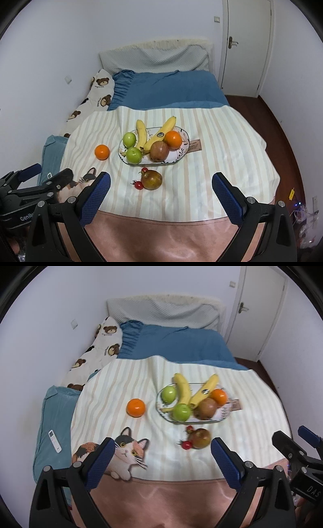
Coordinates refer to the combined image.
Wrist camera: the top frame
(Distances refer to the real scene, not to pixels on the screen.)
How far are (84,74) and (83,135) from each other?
1050mm

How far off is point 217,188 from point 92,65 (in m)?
1.743

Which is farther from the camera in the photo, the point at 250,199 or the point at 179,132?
the point at 179,132

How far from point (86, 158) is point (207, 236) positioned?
0.507 metres

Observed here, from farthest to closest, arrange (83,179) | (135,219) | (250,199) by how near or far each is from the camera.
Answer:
1. (83,179)
2. (135,219)
3. (250,199)

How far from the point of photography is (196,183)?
1.090ft

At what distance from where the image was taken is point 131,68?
5.027 ft

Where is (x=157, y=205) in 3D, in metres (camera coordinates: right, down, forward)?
(-0.011, 0.217, 0.325)

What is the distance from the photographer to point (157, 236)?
26.1 centimetres

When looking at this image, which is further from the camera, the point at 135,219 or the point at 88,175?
the point at 88,175

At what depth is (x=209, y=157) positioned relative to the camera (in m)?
0.374

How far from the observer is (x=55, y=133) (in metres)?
0.807

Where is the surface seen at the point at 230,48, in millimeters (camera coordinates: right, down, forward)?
(933, -1140, 1237)

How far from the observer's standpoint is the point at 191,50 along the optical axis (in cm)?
130.3

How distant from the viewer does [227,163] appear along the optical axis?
1.122 ft

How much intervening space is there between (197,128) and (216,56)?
1.487m

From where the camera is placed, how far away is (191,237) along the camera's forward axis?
0.802 ft
